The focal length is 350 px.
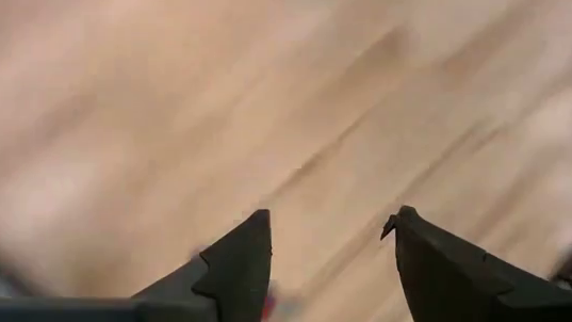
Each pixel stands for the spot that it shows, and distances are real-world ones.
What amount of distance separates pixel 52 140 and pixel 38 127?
10 mm

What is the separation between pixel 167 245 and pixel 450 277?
0.749ft

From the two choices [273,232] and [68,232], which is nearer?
[68,232]

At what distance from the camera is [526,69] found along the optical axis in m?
0.369

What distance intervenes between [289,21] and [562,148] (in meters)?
0.389

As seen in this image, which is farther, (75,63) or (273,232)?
(273,232)

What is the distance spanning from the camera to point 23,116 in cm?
21.6

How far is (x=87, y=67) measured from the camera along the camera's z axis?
22.4cm

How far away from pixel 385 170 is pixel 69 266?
26.0 centimetres

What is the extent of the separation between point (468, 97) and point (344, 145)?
15.1cm

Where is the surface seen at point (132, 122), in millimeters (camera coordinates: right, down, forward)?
(-103, -26, 238)

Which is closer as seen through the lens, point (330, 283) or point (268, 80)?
point (268, 80)

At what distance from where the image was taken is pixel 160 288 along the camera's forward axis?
0.202ft

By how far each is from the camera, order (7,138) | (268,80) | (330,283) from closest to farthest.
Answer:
(7,138)
(268,80)
(330,283)

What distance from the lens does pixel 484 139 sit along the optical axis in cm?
36.2

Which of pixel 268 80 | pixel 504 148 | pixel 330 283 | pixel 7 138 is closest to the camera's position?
pixel 7 138

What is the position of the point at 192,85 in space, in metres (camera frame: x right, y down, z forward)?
(-0.066, -0.053, 0.248)

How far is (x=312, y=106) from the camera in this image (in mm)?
284

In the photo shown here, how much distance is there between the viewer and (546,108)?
0.392m

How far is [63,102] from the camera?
222 mm

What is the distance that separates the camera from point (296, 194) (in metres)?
0.291

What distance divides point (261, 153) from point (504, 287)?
0.225m

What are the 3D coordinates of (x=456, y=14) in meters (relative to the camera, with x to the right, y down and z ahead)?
(0.163, -0.140, 0.322)
